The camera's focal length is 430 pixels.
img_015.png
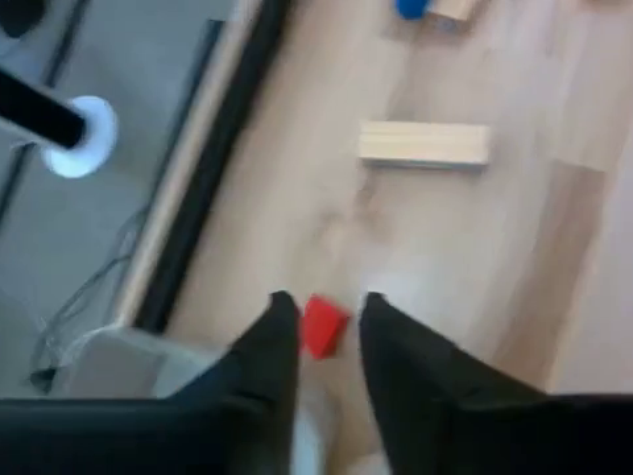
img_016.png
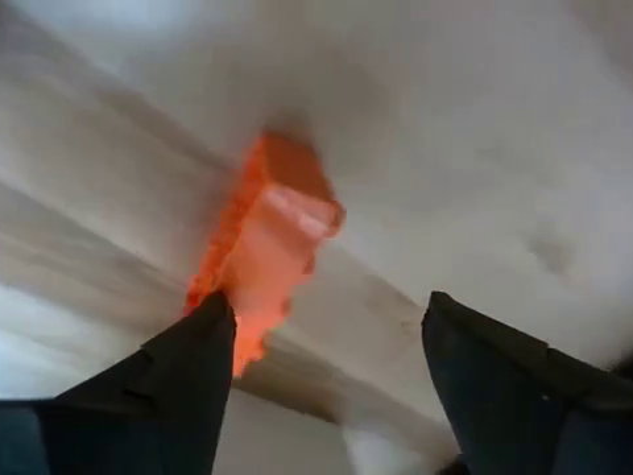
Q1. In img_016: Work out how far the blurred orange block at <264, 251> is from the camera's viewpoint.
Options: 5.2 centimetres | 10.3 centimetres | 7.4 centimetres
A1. 10.3 centimetres

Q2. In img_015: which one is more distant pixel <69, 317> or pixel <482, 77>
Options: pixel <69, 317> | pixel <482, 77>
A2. pixel <69, 317>

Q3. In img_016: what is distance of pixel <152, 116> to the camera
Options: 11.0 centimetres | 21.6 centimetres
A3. 11.0 centimetres

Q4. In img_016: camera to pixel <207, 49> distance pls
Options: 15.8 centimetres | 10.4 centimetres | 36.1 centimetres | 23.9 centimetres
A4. 10.4 centimetres

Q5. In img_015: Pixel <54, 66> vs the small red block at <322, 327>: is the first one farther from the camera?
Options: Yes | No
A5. Yes

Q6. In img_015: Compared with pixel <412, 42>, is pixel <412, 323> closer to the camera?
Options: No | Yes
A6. Yes

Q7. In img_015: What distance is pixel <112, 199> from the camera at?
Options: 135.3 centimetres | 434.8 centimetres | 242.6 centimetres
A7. 135.3 centimetres

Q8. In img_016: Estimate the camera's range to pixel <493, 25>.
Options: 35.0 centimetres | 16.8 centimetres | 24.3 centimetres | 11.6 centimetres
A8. 11.6 centimetres

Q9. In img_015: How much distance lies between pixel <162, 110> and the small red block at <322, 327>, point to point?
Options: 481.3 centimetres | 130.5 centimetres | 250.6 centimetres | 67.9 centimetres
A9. 130.5 centimetres

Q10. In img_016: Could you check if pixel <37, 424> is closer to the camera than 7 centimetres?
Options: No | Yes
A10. Yes

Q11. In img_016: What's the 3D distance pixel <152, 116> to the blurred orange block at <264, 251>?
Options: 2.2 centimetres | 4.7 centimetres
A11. 4.7 centimetres

